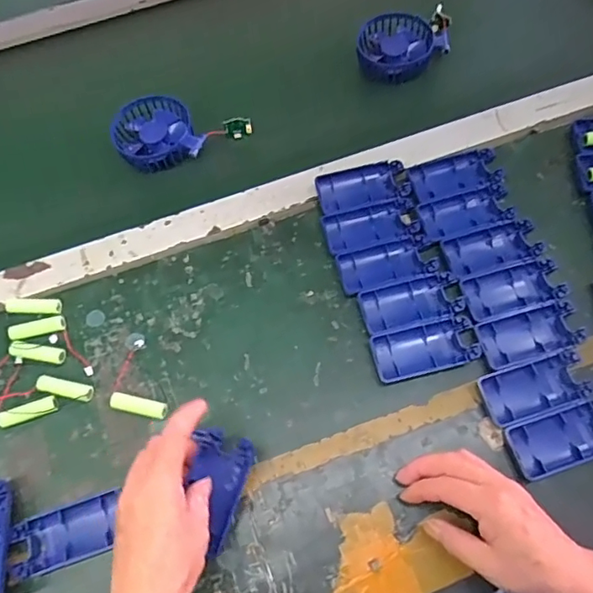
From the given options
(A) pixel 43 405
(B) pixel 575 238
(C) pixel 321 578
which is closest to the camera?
(C) pixel 321 578

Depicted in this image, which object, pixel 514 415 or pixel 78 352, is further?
pixel 78 352

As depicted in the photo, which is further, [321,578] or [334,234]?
[334,234]

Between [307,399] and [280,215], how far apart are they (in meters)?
0.195

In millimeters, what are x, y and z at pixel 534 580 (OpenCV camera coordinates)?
(161, 193, 360)

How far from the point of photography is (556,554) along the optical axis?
0.364 m

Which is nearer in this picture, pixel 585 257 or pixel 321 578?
pixel 321 578

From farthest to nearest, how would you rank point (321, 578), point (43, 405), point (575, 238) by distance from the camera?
point (575, 238)
point (43, 405)
point (321, 578)

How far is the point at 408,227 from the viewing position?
1.737 ft

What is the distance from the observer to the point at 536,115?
0.593 meters

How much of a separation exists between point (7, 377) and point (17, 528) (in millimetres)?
138

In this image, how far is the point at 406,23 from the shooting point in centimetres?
62.9

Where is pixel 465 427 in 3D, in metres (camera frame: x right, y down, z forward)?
(0.148, 0.115, 0.464)

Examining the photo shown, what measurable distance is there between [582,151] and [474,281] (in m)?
0.186

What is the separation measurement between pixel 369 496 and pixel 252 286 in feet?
0.727

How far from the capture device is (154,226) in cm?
55.7

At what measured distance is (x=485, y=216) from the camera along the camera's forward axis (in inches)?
21.21

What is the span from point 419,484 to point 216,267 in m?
0.278

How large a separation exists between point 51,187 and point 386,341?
2.274 feet

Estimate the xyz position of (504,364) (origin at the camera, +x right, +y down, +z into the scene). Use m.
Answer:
(0.185, 0.061, 0.472)

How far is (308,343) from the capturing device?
0.501 m

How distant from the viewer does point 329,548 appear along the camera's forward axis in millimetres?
433

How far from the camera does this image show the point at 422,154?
0.569 meters
